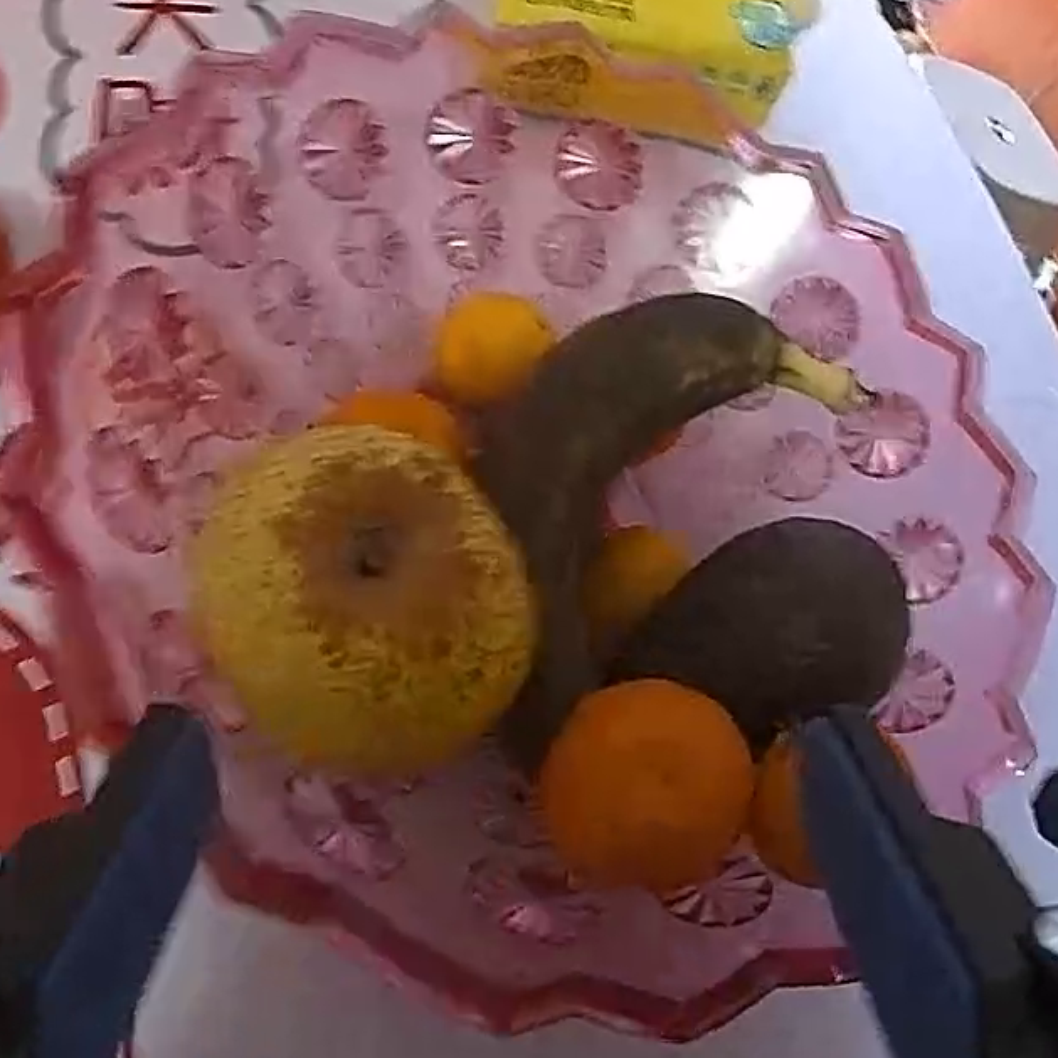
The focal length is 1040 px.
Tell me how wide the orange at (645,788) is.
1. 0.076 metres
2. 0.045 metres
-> 2.
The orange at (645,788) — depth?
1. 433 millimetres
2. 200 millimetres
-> 2.
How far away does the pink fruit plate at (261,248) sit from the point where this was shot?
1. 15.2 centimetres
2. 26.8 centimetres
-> 2.
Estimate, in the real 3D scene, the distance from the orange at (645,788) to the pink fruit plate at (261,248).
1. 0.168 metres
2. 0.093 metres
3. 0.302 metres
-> 1.
